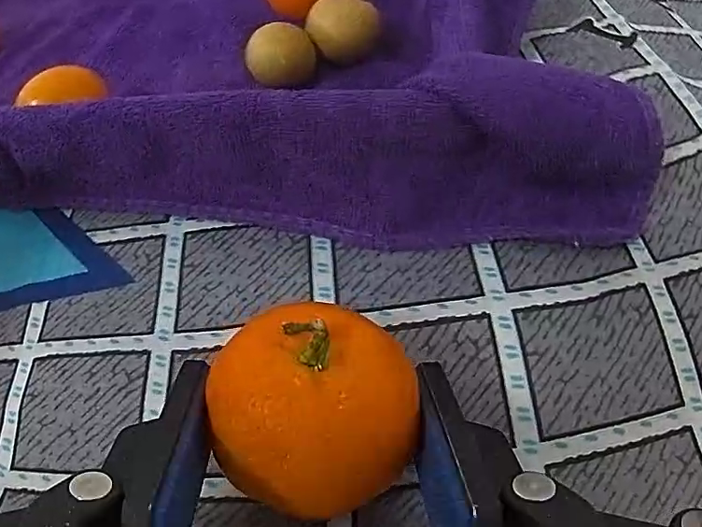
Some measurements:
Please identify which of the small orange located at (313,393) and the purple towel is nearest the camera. the small orange
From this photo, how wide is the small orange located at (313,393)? ~3.8 centimetres
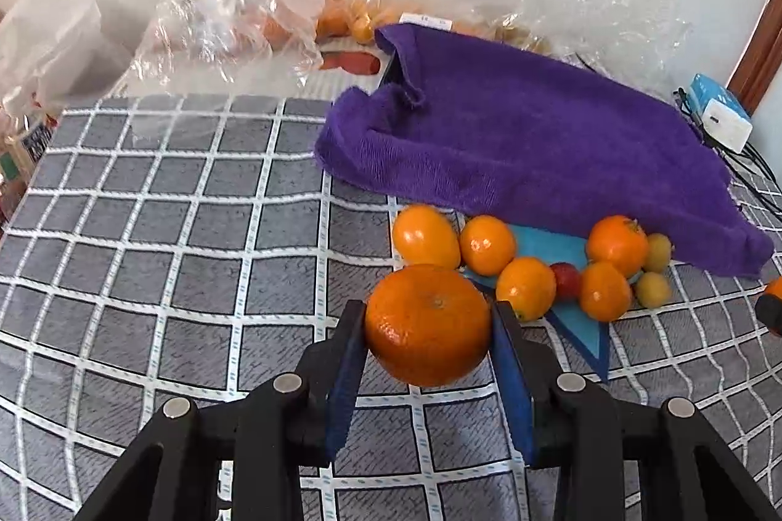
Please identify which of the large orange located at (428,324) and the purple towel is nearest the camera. the large orange
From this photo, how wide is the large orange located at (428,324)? ~3.6 centimetres
